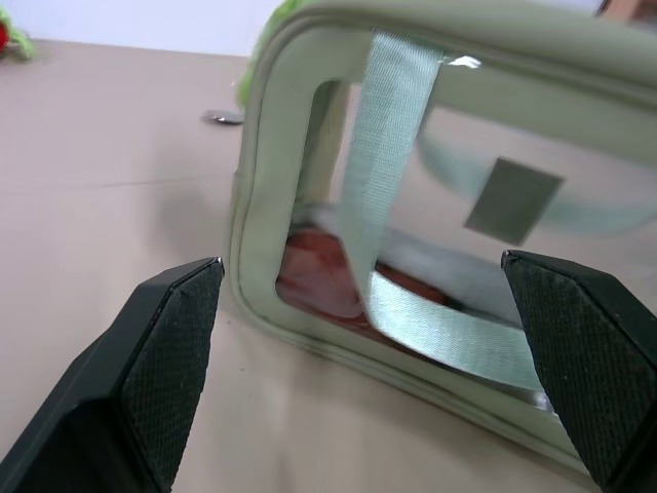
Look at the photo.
pixel 509,47 range from camera ... 11.2 centimeters.
depth of pixel 255,133 ... 16.3 centimeters.
pixel 630,437 z-depth ... 6.1 centimeters.
pixel 583,359 to pixel 630,437 dist ... 1.4 centimeters.
